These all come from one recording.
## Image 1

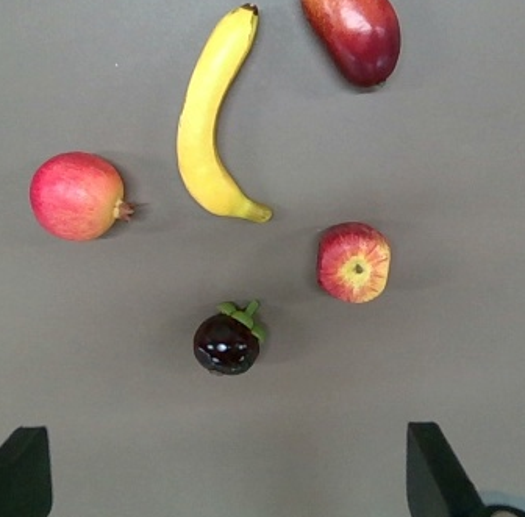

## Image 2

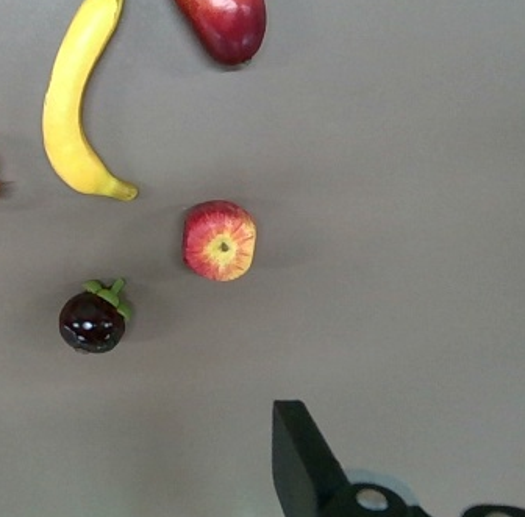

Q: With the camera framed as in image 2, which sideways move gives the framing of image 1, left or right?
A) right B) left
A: B
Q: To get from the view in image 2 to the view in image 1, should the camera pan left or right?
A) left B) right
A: A
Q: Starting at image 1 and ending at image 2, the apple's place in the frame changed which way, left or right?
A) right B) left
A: B
